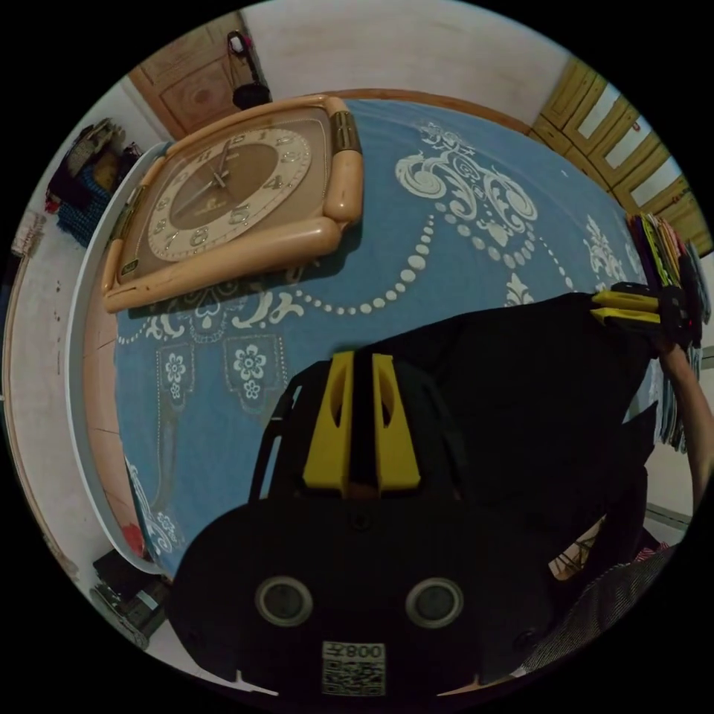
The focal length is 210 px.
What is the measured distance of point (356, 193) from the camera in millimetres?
181

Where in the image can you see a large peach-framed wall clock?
[230,193]

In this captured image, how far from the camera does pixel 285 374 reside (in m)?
0.240

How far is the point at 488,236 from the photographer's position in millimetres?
250

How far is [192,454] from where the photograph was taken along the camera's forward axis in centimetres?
23.6

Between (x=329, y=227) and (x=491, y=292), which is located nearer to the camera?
(x=329, y=227)

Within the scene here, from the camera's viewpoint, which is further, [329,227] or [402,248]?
[402,248]

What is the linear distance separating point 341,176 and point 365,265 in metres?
0.113

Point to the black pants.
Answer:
[520, 401]

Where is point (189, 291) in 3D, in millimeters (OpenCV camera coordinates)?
(-206, -88, 191)

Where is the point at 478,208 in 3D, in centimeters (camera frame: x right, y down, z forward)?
(19.2, -25.5, 25.3)

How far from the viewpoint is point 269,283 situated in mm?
244

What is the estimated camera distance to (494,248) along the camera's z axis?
249 mm

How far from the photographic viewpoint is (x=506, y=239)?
0.251m

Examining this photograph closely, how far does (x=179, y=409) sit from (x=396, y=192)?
1.517 feet

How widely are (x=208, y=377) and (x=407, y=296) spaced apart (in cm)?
28.3

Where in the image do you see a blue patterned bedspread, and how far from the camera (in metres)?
(416, 223), 0.250 metres

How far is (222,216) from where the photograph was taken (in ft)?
0.691

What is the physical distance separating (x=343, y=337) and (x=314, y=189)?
7.63 inches
